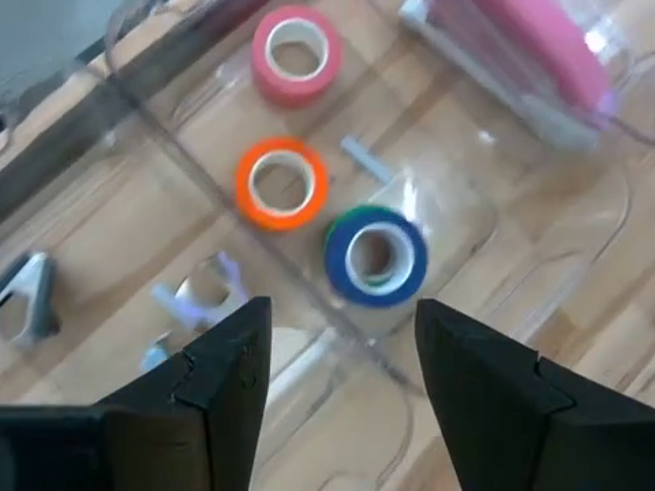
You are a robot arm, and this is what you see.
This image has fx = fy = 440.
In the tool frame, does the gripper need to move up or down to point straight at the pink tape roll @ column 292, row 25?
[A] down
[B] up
B
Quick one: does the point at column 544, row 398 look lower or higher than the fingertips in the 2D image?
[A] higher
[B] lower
B
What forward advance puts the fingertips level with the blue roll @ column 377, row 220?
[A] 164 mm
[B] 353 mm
A
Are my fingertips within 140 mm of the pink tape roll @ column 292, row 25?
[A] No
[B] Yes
A
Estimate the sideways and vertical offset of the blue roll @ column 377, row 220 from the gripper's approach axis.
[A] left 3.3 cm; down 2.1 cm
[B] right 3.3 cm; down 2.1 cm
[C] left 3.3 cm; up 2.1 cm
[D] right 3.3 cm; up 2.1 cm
B
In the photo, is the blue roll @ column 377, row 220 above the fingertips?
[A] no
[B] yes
B
